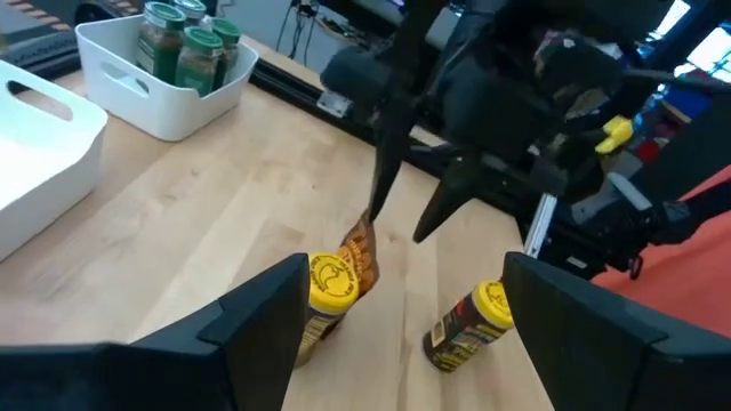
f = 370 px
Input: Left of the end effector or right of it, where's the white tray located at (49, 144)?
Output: left
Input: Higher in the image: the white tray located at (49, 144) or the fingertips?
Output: the white tray located at (49, 144)
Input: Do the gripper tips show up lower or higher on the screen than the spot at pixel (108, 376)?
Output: higher
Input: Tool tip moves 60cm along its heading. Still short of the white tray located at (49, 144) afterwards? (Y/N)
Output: N
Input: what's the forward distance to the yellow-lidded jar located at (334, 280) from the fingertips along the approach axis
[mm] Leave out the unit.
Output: 146
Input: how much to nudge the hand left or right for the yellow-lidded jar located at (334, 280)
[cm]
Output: left 3.6
